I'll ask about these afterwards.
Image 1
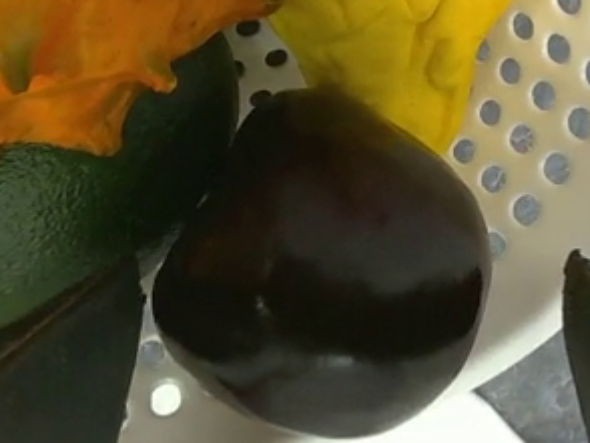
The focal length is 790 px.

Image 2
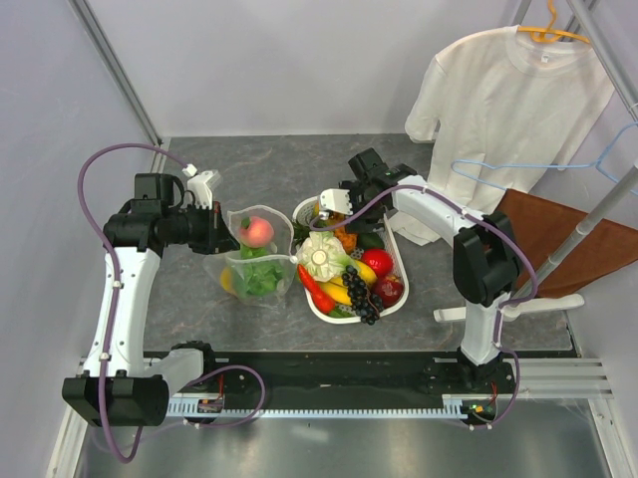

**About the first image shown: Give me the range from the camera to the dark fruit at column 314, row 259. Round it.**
approx. 13 centimeters

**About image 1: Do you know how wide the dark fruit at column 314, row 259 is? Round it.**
approx. 6 centimeters

